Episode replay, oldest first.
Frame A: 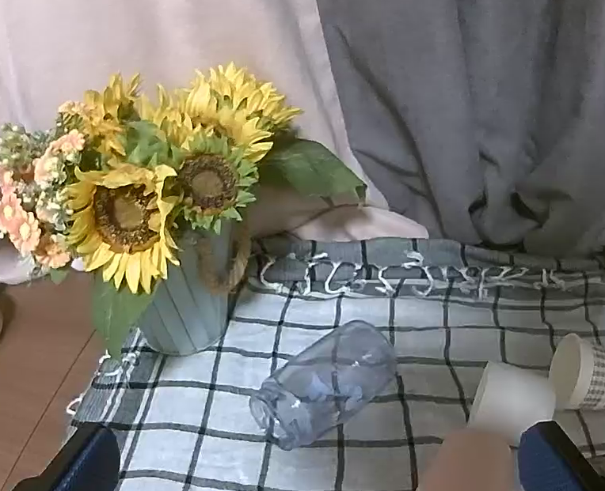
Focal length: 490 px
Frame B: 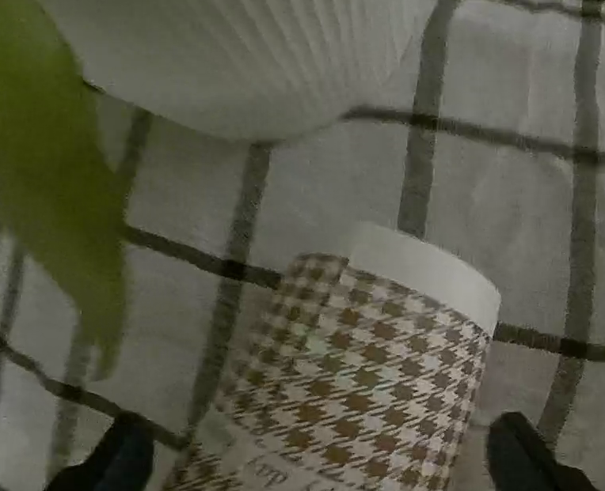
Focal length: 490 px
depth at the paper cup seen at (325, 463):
8 centimeters.
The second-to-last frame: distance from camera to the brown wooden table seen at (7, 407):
42 centimeters.
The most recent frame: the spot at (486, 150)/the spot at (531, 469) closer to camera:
The spot at (531, 469).
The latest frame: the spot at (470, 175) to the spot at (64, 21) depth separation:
7 centimeters.
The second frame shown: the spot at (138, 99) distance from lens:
12 centimeters.
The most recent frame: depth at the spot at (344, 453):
8 centimeters.
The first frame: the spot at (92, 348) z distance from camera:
51 centimeters.
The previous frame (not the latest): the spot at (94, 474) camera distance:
9 centimeters.
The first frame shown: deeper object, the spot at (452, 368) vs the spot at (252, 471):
The spot at (452, 368).
